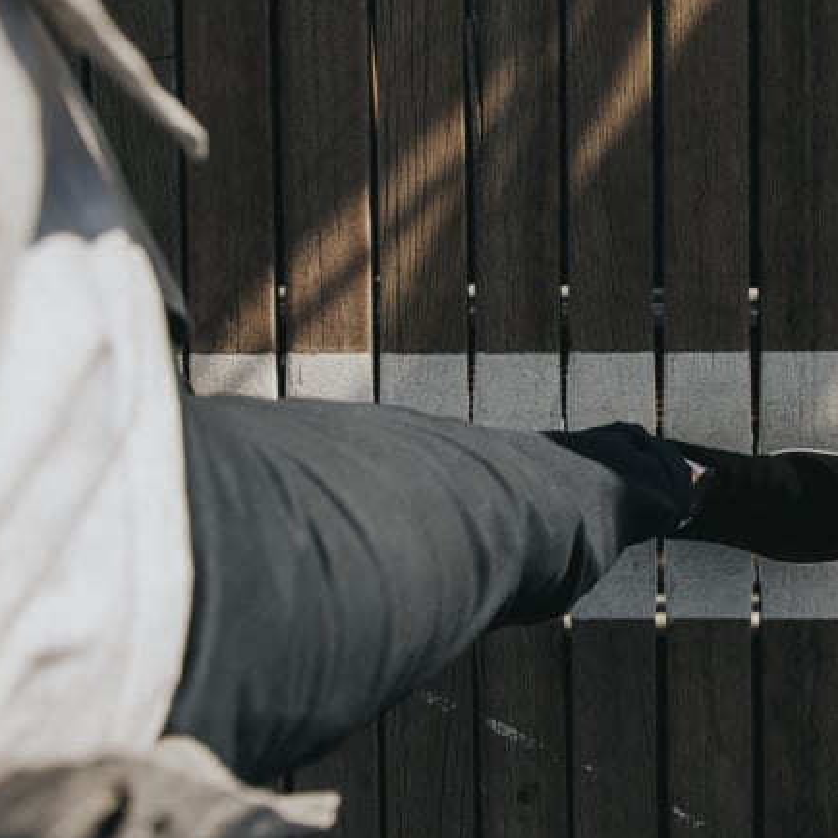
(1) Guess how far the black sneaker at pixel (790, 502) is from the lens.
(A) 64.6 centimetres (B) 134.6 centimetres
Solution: B
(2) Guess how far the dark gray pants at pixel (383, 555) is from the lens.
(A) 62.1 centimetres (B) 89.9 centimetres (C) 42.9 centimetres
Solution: B
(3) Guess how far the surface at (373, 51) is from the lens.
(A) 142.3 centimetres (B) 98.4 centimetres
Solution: A
